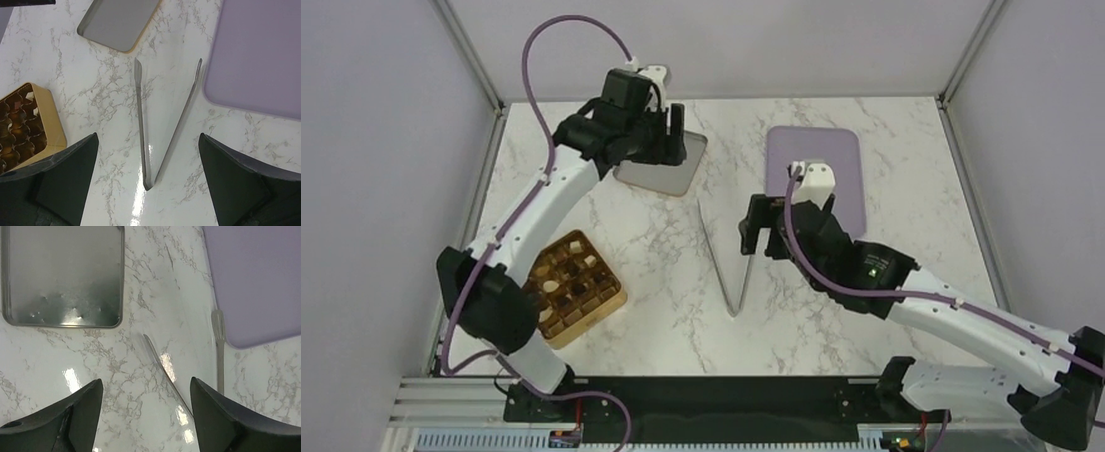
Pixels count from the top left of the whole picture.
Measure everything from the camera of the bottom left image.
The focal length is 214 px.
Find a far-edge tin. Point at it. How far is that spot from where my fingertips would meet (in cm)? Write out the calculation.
Where the fingertips would meet: pixel (145, 382), depth ≈ 14.9 cm
Far-edge tin: pixel (63, 273), depth ≈ 34.6 cm
Ahead = object depth − fingertip depth = 34.6 − 14.9 = 19.7 cm
Right of the fingertips ≈ -13.6 cm
Down from the fingertips ≈ -15.3 cm
Straight-line distance = √(ahead² + right² + down²) = √(19.7² + (-13.6)² + (-15.3)²) = 28.4 cm
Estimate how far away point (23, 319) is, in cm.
33.9
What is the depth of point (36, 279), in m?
0.34
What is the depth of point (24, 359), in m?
0.34
